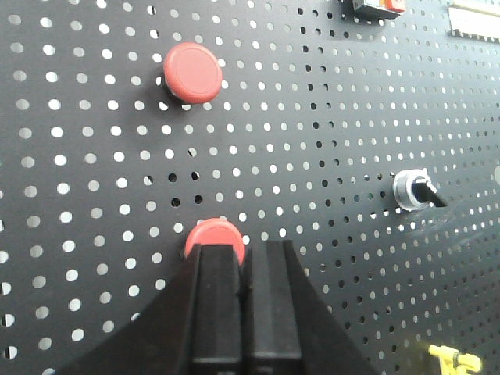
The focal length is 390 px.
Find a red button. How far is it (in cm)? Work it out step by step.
Position in the image: (216, 231)
Edge pixels: (188, 235), (244, 243)
Apparent size = sqrt((244 - 188)^2 + (243 - 235)^2) = 57 px
Real size ≈ 3.6 cm
Distance from the camera = focal length * real size / apparent size = 390 * 3.6 / 57 = 24.6 cm
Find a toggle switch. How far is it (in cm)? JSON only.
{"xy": [412, 190], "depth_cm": 33.4}
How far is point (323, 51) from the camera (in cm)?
32.3
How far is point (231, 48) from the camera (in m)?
0.278
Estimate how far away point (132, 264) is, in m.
0.227
